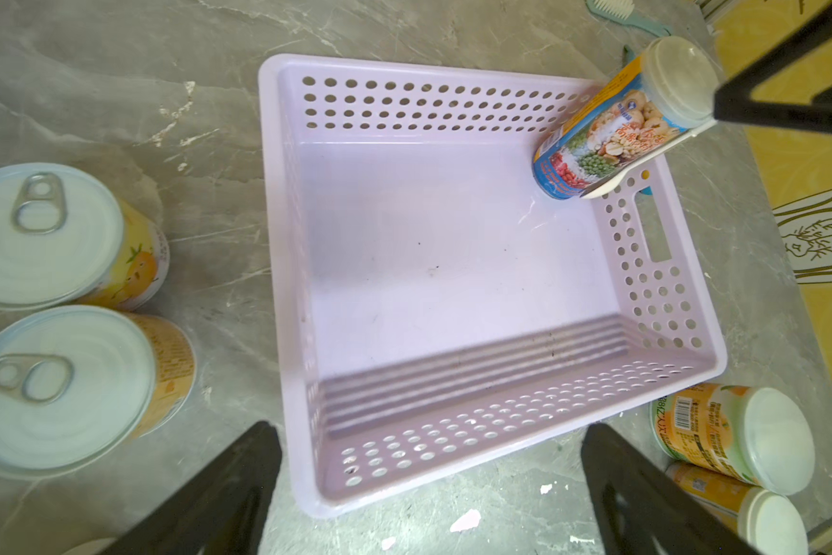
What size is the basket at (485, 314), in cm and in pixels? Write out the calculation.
True span ≈ 25.5 cm
Edge pixels: (476, 70), (511, 451)
Span in pixels = sqrt((511 - 476)^2 + (451 - 70)^2) = 383 px
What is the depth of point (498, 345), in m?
0.297
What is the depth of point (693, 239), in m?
0.415
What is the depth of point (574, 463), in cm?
29.5
